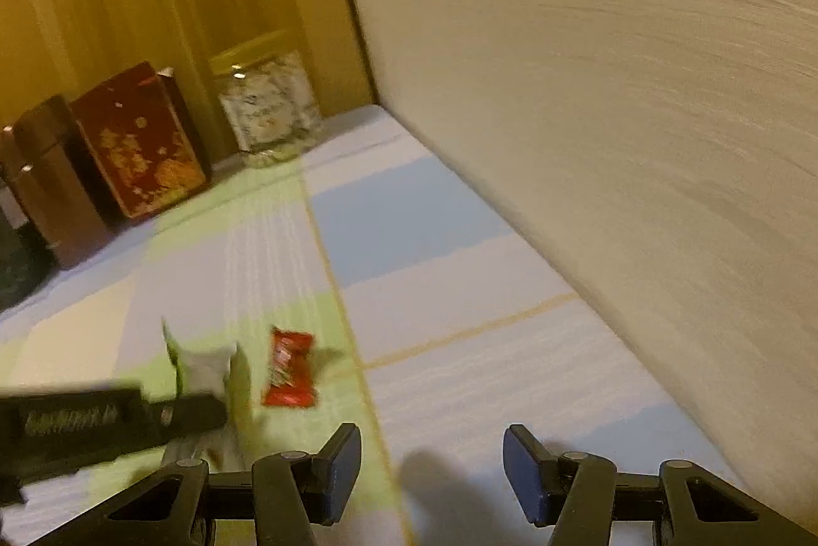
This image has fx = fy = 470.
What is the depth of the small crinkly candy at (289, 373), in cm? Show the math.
True size ≈ 3.7 cm
Edge pixels: (288, 406), (291, 331)
Size in the image = √((291 - 288)² + (406 - 331)²) = 75 px
Distance = focal length × true size / size in the image = 470 × 3.7 / 75 = 23.2 cm
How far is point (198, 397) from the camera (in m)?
0.192
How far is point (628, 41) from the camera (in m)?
0.126
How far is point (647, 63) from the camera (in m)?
0.123
